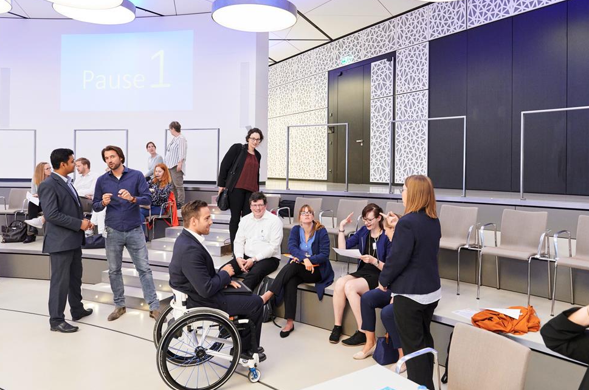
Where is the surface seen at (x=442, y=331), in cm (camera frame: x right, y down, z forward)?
(116, 107, 337)

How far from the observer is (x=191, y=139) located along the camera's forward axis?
918 centimetres

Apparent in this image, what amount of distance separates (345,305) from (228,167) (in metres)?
1.98

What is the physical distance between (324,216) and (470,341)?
504cm

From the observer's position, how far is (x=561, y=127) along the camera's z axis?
6655 millimetres

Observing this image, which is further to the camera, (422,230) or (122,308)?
(122,308)

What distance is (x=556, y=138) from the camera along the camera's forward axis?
673 cm

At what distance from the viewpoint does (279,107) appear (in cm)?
1336

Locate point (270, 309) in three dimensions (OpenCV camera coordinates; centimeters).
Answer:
(-24, 117, 442)

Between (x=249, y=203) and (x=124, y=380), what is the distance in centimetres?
224

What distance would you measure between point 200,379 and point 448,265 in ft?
9.73

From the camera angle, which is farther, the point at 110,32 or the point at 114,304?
the point at 110,32

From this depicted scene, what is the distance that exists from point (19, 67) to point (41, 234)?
4472 millimetres

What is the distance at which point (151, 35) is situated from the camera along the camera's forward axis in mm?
9200

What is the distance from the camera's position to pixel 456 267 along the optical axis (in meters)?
4.73

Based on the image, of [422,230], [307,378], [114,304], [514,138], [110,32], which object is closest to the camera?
[422,230]

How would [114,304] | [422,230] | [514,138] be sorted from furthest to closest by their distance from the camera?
[514,138] → [114,304] → [422,230]

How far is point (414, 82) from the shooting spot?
29.1 ft

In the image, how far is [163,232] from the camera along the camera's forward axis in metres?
6.86

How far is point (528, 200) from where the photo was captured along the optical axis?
4.92m

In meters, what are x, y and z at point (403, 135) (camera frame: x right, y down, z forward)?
(2.29, -1.26, 9.06)

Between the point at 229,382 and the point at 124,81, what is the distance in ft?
25.9

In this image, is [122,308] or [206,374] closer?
[206,374]
